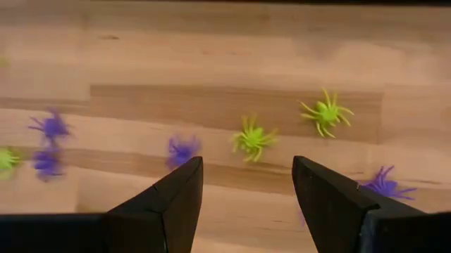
[request] Where should a highlight box go to cover the green spiky plastic spider @ x=10, y=159, right or left?
[reply] Left.
[request] If you had to point to where the green spiky plastic spider @ x=10, y=159 isn't, would you point left or right of centre?
[reply] Right.
